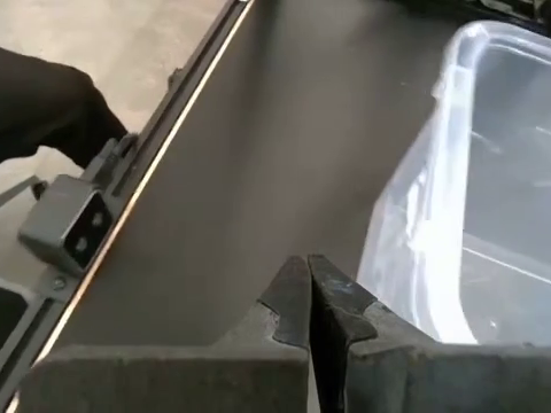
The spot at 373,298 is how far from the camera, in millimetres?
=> Around 76 millimetres.
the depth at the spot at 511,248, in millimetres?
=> 321 millimetres or so.
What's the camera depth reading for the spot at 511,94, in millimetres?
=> Depth: 238 millimetres.
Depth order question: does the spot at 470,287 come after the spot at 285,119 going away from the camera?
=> no
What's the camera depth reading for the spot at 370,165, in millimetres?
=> About 341 millimetres from the camera.
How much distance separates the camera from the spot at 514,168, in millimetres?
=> Maybe 273 millimetres.
